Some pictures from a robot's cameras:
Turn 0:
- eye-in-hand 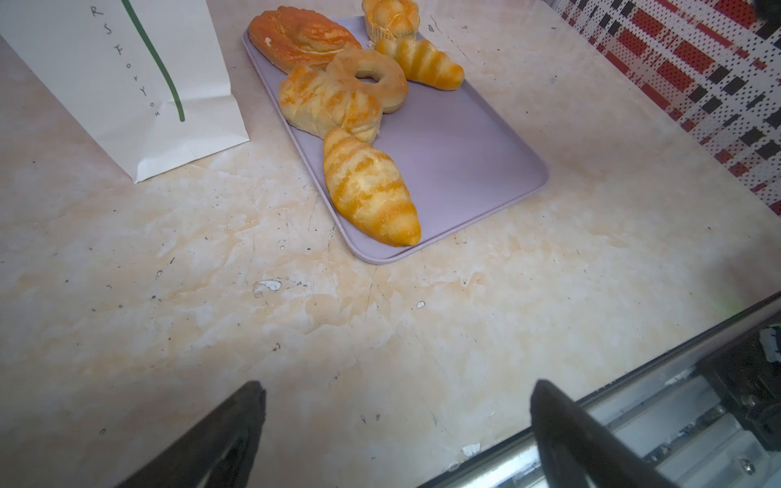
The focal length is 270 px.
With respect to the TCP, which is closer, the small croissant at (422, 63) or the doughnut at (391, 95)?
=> The doughnut
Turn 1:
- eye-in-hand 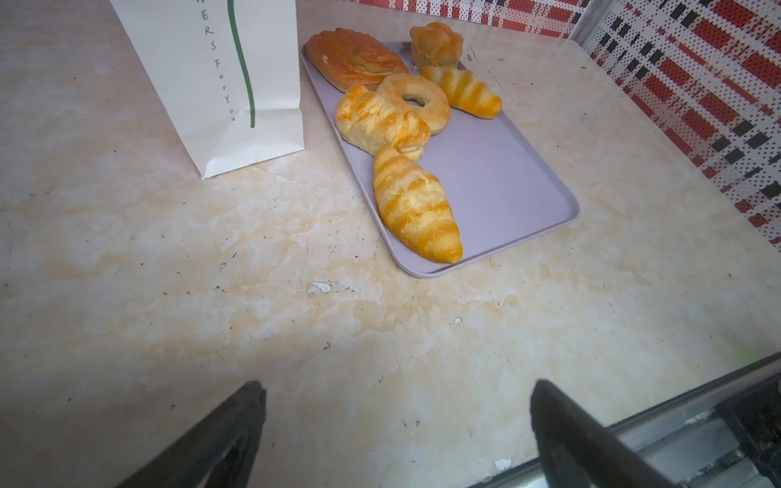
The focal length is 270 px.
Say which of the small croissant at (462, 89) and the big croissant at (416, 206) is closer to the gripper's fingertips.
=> The big croissant
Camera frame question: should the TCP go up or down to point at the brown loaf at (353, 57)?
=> Up
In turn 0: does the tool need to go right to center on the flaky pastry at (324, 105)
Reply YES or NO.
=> NO
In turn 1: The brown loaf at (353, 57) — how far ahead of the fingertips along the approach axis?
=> Roughly 36.5 cm
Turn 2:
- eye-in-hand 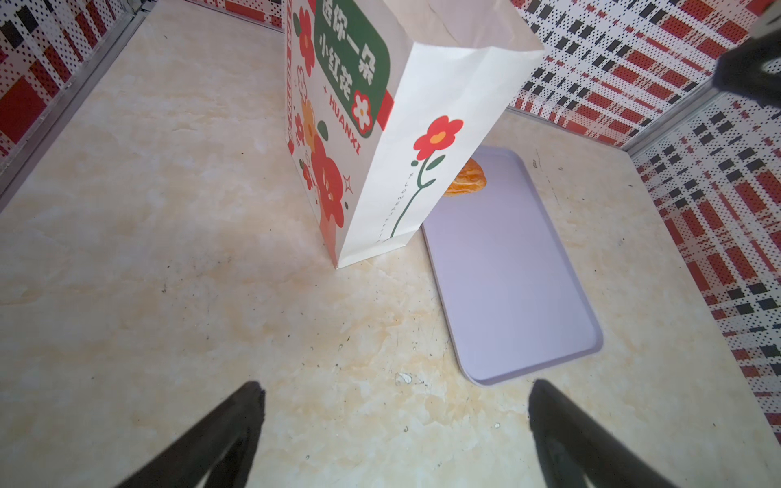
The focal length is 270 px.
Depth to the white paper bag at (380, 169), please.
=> Roughly 20.3 cm
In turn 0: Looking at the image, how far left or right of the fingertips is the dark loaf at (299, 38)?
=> Left: 11.4 cm
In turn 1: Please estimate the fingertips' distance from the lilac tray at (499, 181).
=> Roughly 31.9 cm
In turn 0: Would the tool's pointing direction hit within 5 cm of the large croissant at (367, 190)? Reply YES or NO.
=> YES
